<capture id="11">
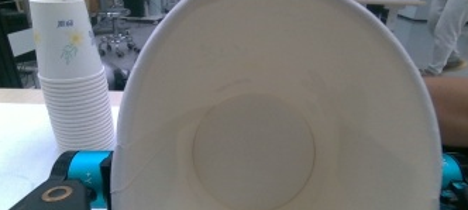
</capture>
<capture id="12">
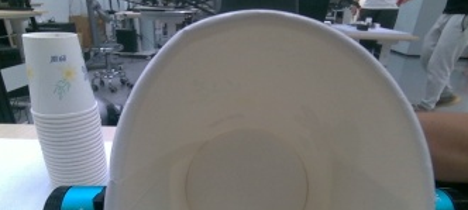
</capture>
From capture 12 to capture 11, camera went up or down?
down
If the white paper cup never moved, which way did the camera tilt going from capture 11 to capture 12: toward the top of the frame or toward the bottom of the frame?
toward the top of the frame
